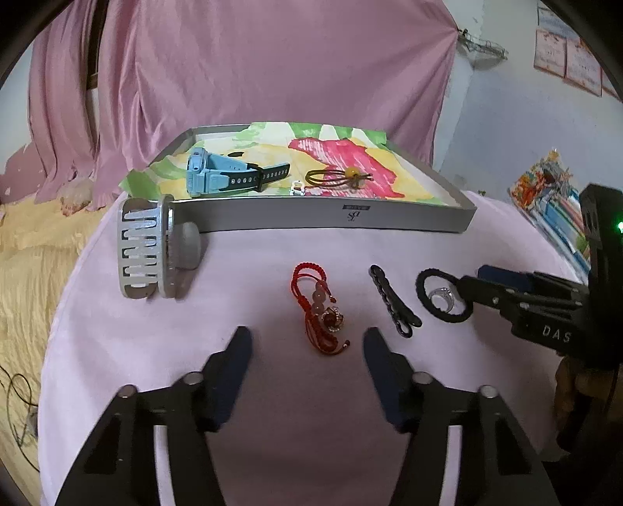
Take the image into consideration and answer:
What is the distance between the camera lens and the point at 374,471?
0.082 metres

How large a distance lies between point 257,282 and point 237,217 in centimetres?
5.5

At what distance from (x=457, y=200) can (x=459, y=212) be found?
0.177 ft

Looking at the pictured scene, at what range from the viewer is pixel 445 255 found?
0.209 m

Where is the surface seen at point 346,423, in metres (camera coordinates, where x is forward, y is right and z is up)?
(0.100, 0.019, -0.074)

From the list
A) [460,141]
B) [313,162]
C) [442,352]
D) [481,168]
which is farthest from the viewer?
[460,141]

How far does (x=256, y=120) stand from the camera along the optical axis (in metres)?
0.788

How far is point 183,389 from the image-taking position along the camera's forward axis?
0.066 m

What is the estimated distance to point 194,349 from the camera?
11.4 centimetres

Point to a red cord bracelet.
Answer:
(321, 309)

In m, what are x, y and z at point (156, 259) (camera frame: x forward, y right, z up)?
(0.107, -0.079, 0.006)

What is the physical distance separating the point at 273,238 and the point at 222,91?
0.857 meters

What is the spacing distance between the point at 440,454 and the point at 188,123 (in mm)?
1001

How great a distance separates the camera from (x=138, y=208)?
0.344 feet

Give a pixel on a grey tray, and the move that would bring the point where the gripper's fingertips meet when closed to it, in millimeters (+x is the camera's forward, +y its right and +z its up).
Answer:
[311, 218], offset (56, 3, 77)

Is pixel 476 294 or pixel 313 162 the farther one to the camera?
pixel 313 162

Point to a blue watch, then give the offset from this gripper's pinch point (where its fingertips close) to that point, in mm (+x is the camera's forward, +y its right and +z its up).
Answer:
(217, 177), offset (61, -80, 119)

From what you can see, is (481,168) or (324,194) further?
(481,168)

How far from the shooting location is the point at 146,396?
0.062 meters

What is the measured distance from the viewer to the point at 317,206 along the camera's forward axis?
6.93 inches
